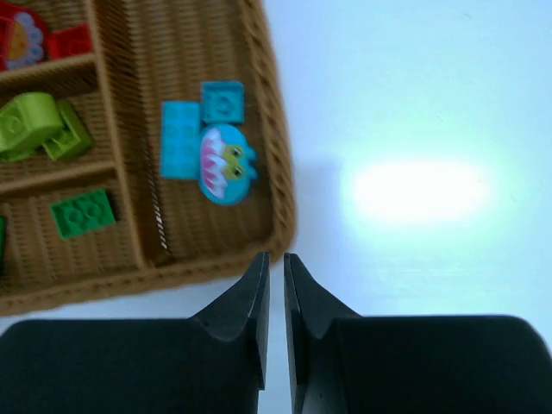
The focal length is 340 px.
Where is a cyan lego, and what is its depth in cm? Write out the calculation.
Pixel: (181, 118)
Opposite edges: (179, 179), (181, 102)
Span in pixels = sqrt((181 - 179)**2 + (179 - 102)**2) = 77 px
Real span ~ 6.4 cm
Depth = focal length * real span / span in pixels = 340 * 6.4 / 77 = 28.3 cm
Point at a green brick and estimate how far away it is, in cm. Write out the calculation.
Pixel: (81, 215)
Opposite edges: (56, 223), (110, 205)
Span in pixels = sqrt((110 - 56)**2 + (223 - 205)**2) = 57 px
Real span ~ 5.1 cm
Depth = focal length * real span / span in pixels = 340 * 5.1 / 57 = 30.4 cm
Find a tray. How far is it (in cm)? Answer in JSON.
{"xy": [171, 239], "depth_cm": 31.2}
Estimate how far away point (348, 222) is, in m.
0.299
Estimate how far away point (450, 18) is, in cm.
28.0
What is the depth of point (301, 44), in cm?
29.6
